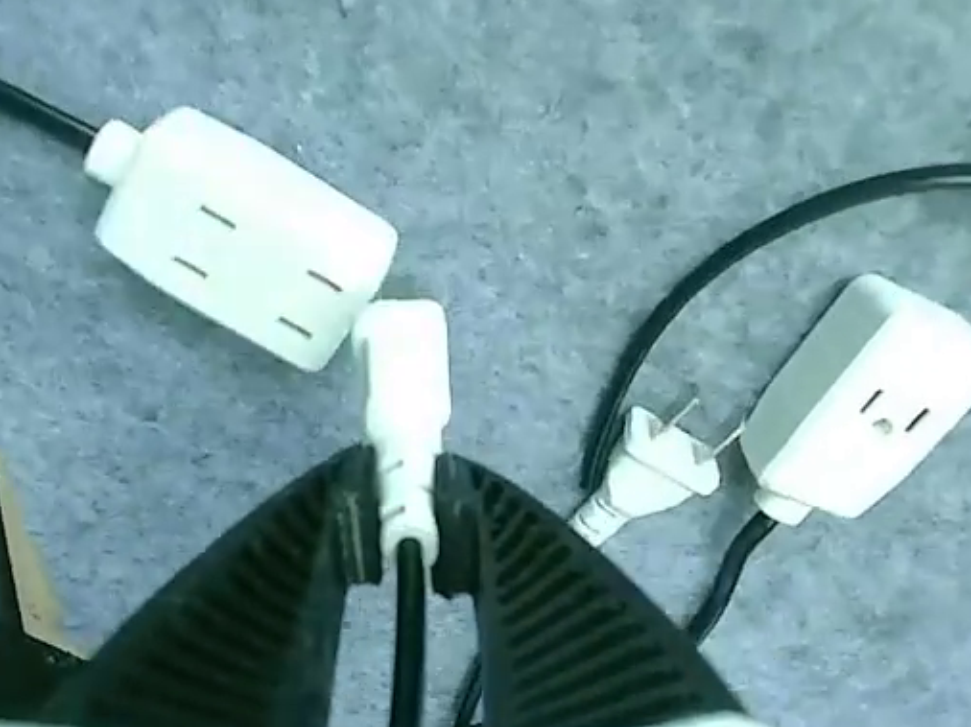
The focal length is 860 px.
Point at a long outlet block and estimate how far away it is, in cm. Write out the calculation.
Pixel: (244, 263)
Opposite edges: (182, 301), (275, 152)
Apparent size = sqrt((275 - 182)^2 + (301 - 152)^2) = 176 px
Physical size: about 3.3 cm
Distance from the camera = focal length * physical size / apparent size = 860 * 3.3 / 176 = 16.1 cm
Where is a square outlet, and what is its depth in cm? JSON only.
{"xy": [874, 398], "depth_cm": 17.0}
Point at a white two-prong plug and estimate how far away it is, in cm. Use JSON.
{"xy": [403, 390], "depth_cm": 13.5}
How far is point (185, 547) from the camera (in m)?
0.218
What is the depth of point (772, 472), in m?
0.182
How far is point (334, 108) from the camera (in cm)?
16.3
